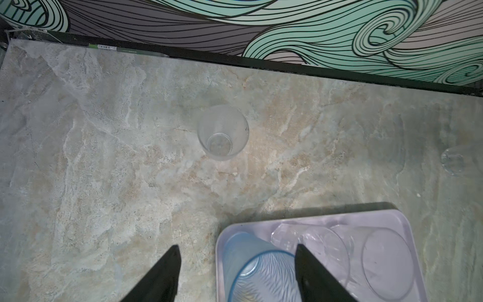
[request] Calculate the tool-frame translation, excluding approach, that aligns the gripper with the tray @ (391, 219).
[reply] right 31.3 cm / down 17.3 cm
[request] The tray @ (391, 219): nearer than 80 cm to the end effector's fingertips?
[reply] yes
